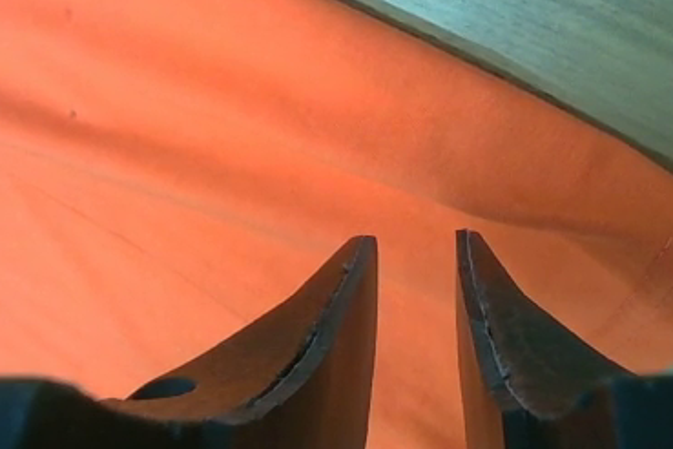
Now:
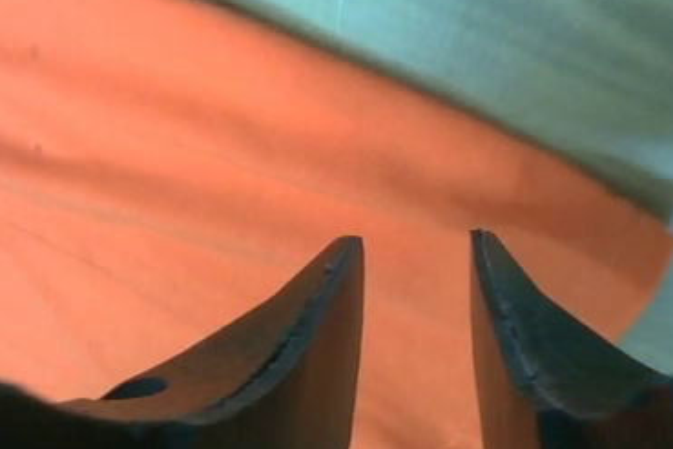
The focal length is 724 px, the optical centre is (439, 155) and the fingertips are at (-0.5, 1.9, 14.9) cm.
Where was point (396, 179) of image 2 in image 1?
[445, 164]
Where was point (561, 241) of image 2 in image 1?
[633, 238]
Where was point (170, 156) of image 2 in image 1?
[206, 129]
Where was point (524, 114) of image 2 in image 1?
[592, 93]
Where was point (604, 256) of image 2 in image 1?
out of view
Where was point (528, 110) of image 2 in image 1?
[596, 89]
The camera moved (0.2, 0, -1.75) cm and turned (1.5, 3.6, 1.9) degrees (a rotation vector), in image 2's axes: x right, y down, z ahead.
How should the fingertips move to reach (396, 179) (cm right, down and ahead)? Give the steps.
Match in image 1: (445, 164)
Lens distortion: small
With the camera's turn undone = (445, 164) rotated by (-1.5, -3.6, -1.9) degrees = (400, 184)
Parallax in y = 184 - 179 = 5 px, too small to triangulate
Estimated depth ≈ 20.2 cm
Right of the camera = (x - centre x) × depth / focal length = (396 - 439) × 20.2 / 724 = -1.2 cm
Down from the camera = (y - centre y) × depth / focal length = (179 - 155) × 20.2 / 724 = 0.7 cm
Offset = (right, down, depth) - fingertips = (-1.2, 0.7, 20.2) - (-0.5, 1.9, 14.9) = (-0.7, -1.2, 5.3) cm
Between the fingers? no
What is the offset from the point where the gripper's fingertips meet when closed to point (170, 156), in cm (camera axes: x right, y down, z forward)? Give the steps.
Match in image 1: (206, 129)
Lens distortion: small
With the camera's turn undone = (206, 129) rotated by (-1.5, -3.6, -1.9) degrees = (154, 156)
Parallax in x = 154 - 170 = -16 px
Pixels from centre = 154 - 439 = -285 px
Depth = (focal length × move right - pixels from centre × move ahead) / parallax = (724 × 0.2 - (-285) × (-1.75)) / (-16) = (144.8 - 498.75) / (-16) = -353.95 / (-16) = 22.1 cm
Right of the camera = (x - centre x) × depth / focal length = (170 - 439) × 22.1 / 724 = -8.2 cm
Down from the camera = (y - centre y) × depth / focal length = (156 - 155) × 22.1 / 724 = 0.0 cm
Offset = (right, down, depth) - fingertips = (-8.2, 0.0, 22.1) - (-0.5, 1.9, 14.9) = (-7.7, -1.9, 7.2) cm
Between the fingers? no
